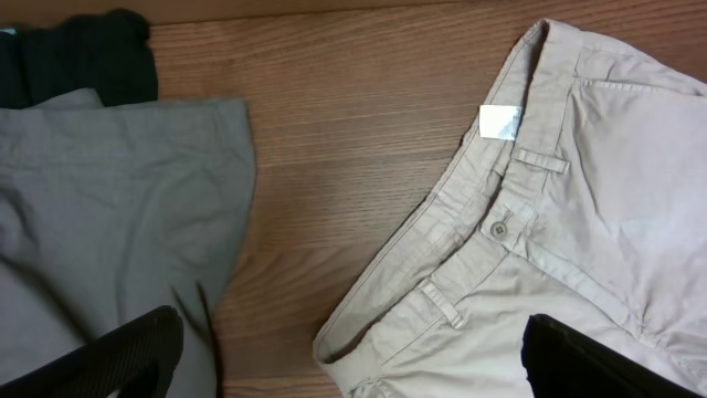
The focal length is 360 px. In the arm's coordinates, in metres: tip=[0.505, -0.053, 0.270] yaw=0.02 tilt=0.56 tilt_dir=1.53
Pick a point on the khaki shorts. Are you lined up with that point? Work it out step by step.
Khaki shorts: pixel (590, 189)
Going straight down, the gripper lands at: (345, 261)
Offset right in the image ≈ 0.236 m
Offset up in the image ≈ 0.071 m
Image right, in the arm's axes = (cos(yaw), sin(yaw)) = (cos(0.02), sin(0.02)) = (1.000, 0.020)
Image up, in the arm's axes = (-sin(yaw), cos(yaw)) = (-0.020, 1.000)
Move = offset right × image right + offset up × image up = 0.236 × (1.000, 0.020) + 0.071 × (-0.020, 1.000) = (0.235, 0.076) m
New position = tip + move = (0.505, -0.053) + (0.235, 0.076) = (0.740, 0.023) m
Length of the move = √(0.235² + 0.076²) = 0.247 m
Lined up (within 0.02 m)? 0.247 ≥ 0.02, so no
